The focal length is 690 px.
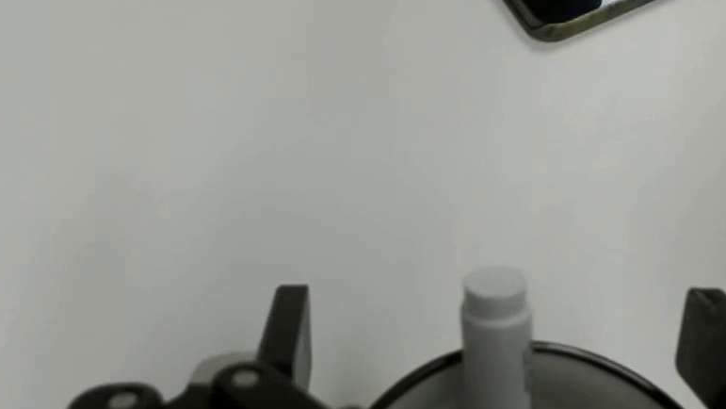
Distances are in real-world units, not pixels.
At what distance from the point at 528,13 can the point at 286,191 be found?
0.13 m

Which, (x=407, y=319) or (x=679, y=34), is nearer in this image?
(x=407, y=319)

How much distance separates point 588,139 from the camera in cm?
28.0

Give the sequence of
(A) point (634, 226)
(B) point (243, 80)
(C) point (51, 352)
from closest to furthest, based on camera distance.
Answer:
(C) point (51, 352) → (A) point (634, 226) → (B) point (243, 80)

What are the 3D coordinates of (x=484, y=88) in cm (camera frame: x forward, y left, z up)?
(28.9, -5.1, 4.8)

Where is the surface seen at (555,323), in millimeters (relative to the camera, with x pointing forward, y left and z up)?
(249, -70, -43)

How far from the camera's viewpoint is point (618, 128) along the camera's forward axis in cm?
28.2

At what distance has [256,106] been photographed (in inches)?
11.19

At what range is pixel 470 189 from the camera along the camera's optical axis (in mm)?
270

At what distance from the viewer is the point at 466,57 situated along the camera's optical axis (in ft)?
0.97

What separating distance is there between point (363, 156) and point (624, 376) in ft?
0.48

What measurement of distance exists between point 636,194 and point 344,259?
0.12 m

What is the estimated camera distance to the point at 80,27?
29.9cm

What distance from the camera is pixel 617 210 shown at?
26.7cm

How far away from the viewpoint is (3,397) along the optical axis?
0.777ft

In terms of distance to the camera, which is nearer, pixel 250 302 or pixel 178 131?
pixel 250 302

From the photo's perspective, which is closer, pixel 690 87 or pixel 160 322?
pixel 160 322

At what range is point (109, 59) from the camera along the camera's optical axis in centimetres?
29.3

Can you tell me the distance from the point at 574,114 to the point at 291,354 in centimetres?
19.8

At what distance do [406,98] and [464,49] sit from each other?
35 mm

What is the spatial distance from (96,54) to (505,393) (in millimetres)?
232

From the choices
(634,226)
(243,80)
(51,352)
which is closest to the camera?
(51,352)

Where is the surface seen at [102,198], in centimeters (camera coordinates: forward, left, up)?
(26.7, 10.0, 0.2)
